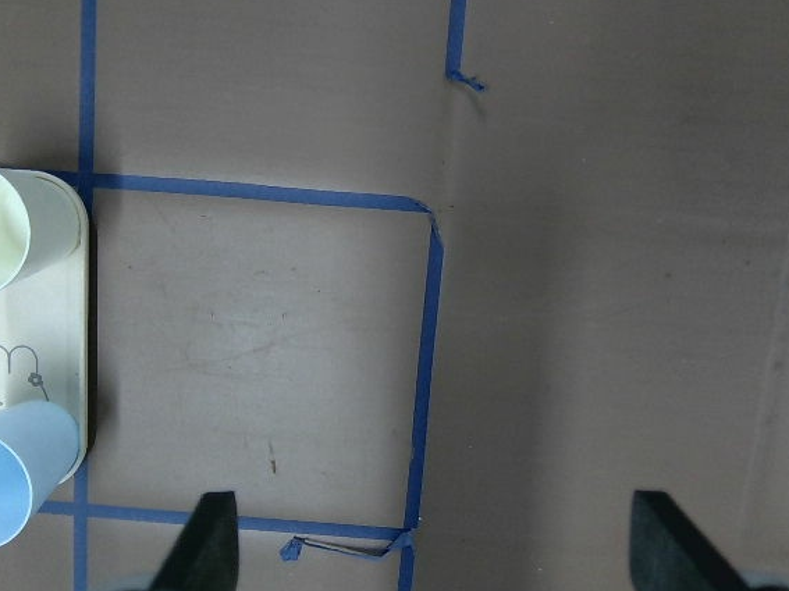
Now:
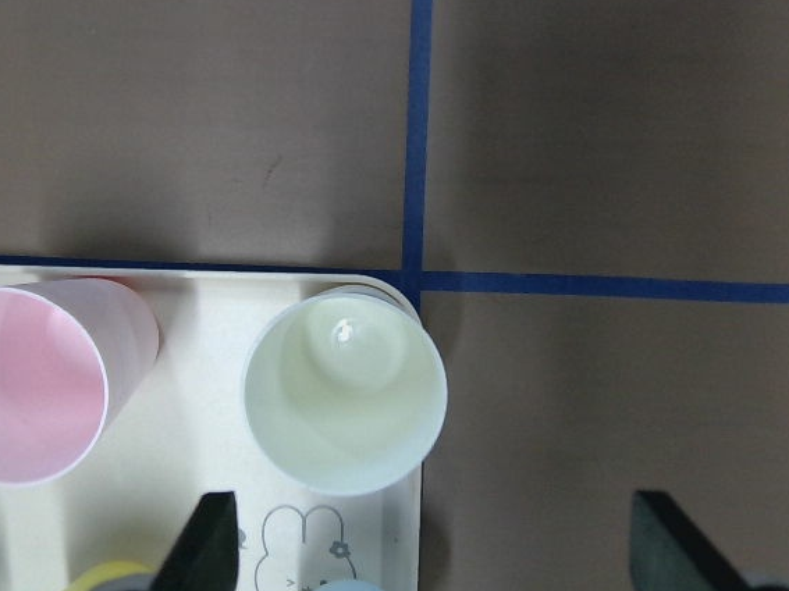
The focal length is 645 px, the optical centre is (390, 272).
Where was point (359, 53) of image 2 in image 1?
[45, 13]
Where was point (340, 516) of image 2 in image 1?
[35, 354]
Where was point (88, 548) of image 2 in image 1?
out of view
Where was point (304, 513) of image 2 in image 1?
[8, 351]
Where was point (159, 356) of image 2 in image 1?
out of view
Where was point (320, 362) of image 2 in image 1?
[19, 237]
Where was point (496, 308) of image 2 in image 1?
[146, 202]
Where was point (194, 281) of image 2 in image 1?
out of view
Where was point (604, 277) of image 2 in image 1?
[223, 183]
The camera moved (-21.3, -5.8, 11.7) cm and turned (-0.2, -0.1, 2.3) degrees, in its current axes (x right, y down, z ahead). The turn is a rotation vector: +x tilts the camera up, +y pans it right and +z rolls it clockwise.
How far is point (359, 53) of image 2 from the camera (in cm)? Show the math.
In image 1: (45, 13)
Lens distortion: small
With the camera's turn undone = (45, 13) rotated by (0.2, 0.1, -2.3) degrees = (36, 25)
Shift in x = 36 - 359 = -323 px
Pixels from centre = 36 - 390 = -354 px
Depth = (focal length * move right - pixels from centre * move ahead) / shift = (645 * (-21.3) - (-354) * 11.7) / (-323) = (-13738.5 - (-4141.8)) / (-323) = -9596.7 / (-323) = 29.7 cm
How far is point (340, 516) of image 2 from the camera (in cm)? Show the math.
In image 1: (35, 354)
Lens distortion: small
With the camera's turn undone = (35, 354) rotated by (0.2, 0.1, -2.3) degrees = (40, 366)
Shift in x = 40 - 340 = -300 px
Pixels from centre = 40 - 390 = -350 px
Depth = (focal length * move right - pixels from centre * move ahead) / shift = (645 * (-21.3) - (-350) * 11.7) / (-300) = (-13738.5 - (-4095)) / (-300) = -9643.5 / (-300) = 32.1 cm
